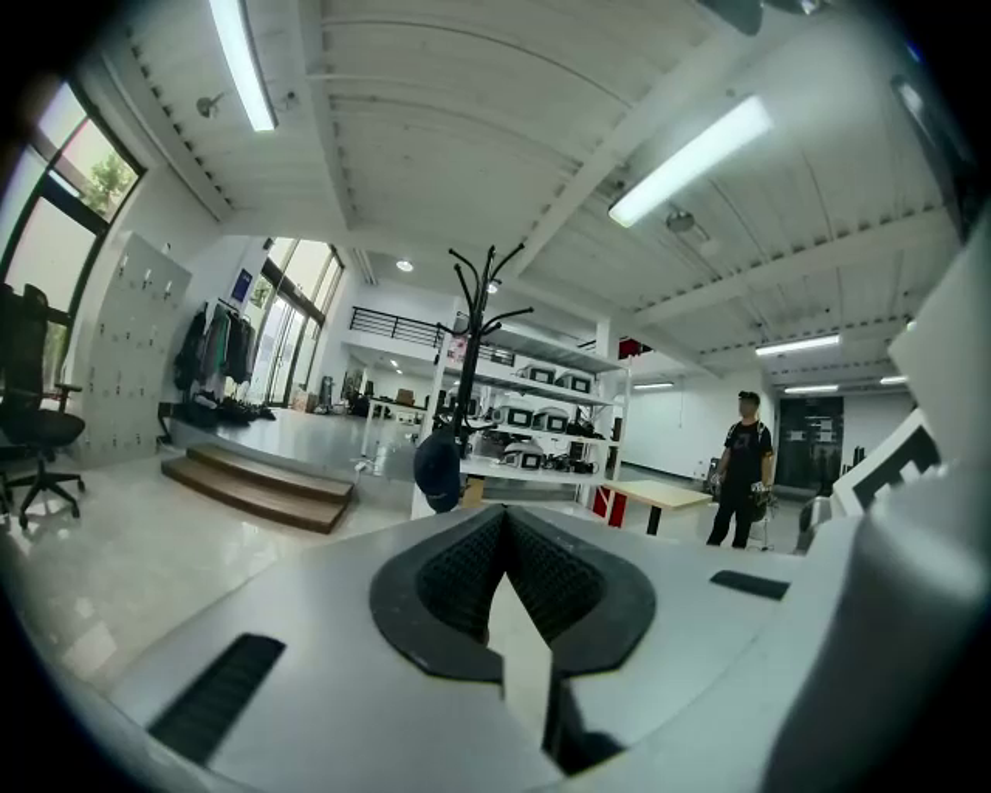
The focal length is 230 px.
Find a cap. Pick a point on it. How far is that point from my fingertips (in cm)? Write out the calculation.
Where the fingertips would meet: at (514, 501), depth ≈ 11.0 cm
Cap: at (437, 463), depth ≈ 62.2 cm
Ahead = object depth - fingertip depth = 62.2 - 11.0 = 51.2 cm
Right of the fingertips ≈ -17.7 cm
Down from the fingertips ≈ 14.2 cm
Total distance = √(ahead² + right² + down²) = √(51.2² + (-17.7)² + 14.2²) = 56.0 cm
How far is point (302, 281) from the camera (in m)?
3.92
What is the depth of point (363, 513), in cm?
173.2
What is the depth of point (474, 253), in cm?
234.4
